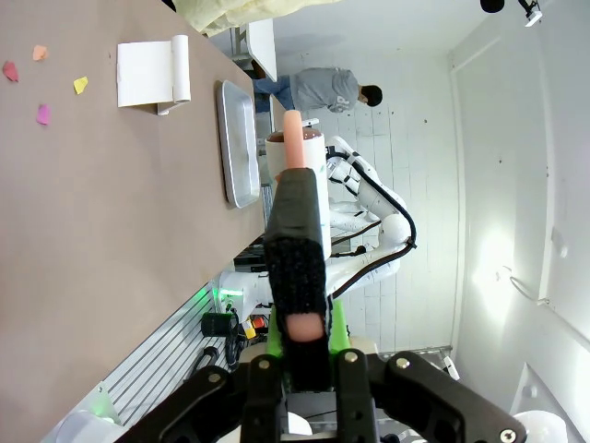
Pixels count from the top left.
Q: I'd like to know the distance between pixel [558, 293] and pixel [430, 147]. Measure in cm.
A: Just about 257.2 cm.
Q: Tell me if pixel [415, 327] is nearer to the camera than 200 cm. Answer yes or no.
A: No.
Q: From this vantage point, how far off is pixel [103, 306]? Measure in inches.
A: 14.8 in, roughly.
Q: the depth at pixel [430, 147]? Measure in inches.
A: It's about 150.5 in away.
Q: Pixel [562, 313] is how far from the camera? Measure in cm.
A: About 165.2 cm from the camera.
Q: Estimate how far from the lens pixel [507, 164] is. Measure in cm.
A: I'd estimate 246.2 cm.
